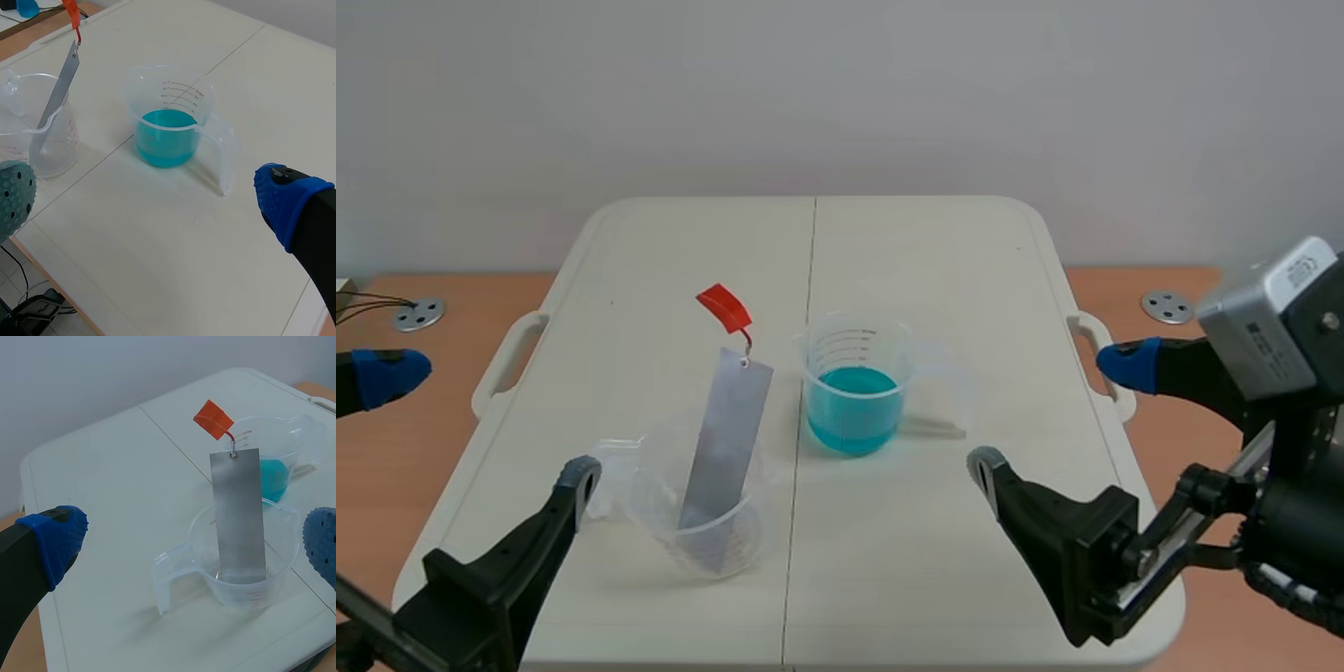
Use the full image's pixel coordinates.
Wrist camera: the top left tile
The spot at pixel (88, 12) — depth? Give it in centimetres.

94.3 centimetres.

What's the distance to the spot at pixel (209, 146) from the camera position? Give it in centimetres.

35.6 centimetres.

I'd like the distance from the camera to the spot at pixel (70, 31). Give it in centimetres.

51.5 centimetres.

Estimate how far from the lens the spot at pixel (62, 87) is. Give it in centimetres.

26.2 centimetres.

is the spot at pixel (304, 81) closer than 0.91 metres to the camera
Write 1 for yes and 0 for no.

1

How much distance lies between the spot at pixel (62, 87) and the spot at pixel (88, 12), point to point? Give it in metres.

0.842 metres.

